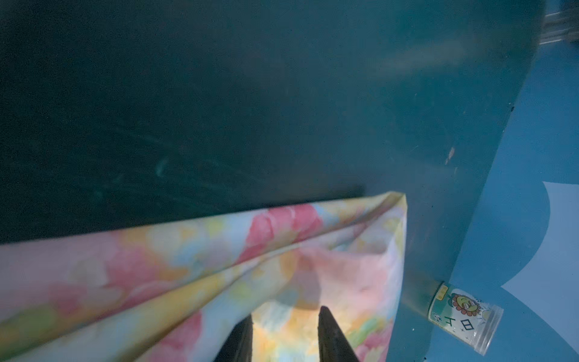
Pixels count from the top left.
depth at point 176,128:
6.3 cm
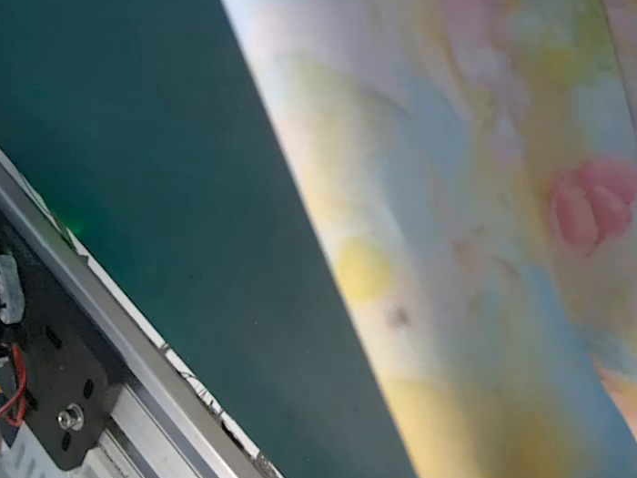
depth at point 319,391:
27.4 cm
